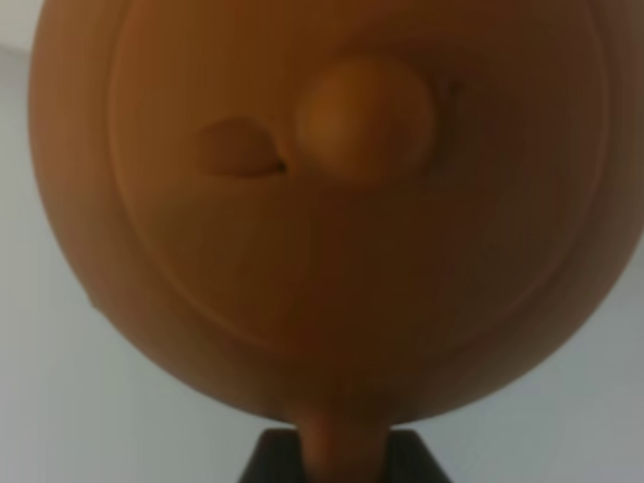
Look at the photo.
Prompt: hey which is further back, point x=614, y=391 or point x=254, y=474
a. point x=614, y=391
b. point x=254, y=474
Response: a. point x=614, y=391

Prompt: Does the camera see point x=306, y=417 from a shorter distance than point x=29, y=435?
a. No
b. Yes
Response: b. Yes

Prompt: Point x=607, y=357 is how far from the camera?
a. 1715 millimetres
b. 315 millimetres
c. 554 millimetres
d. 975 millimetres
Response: b. 315 millimetres

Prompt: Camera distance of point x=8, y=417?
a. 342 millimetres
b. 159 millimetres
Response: a. 342 millimetres

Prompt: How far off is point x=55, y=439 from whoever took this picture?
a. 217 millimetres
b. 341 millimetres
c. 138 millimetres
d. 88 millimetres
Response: b. 341 millimetres

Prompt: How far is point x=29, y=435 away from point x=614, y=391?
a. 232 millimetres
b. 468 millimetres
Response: a. 232 millimetres

